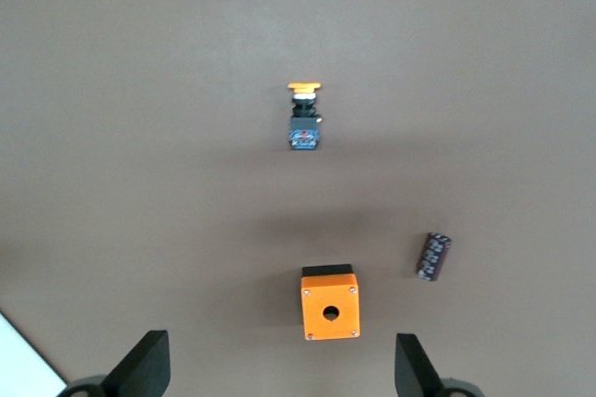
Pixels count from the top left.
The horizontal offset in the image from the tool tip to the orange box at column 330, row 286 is 3.8 cm to the right.
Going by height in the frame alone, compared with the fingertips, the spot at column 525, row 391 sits lower.
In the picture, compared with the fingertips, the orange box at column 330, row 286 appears higher.
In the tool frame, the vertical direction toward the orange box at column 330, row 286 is down.
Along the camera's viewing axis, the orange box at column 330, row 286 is 49.5 cm out.
